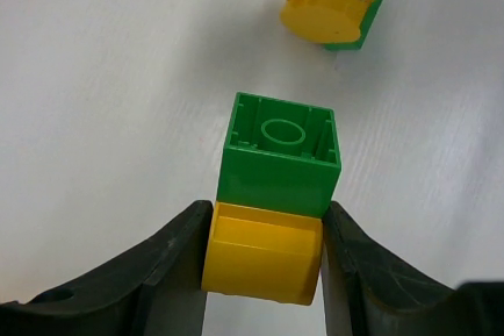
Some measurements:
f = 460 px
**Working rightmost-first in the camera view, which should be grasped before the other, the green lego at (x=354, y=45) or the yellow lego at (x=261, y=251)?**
The green lego.

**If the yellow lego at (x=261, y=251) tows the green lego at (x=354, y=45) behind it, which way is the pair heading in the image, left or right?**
Left.

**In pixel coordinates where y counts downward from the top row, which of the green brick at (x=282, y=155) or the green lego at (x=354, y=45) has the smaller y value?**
The green lego.

